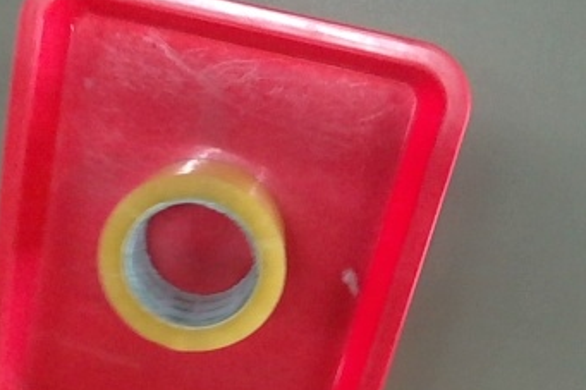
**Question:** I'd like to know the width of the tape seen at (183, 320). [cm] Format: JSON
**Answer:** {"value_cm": 11.3}

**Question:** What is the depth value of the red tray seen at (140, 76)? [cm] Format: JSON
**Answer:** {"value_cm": 41.6}

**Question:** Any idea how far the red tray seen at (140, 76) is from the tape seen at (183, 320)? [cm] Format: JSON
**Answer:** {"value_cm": 15.5}

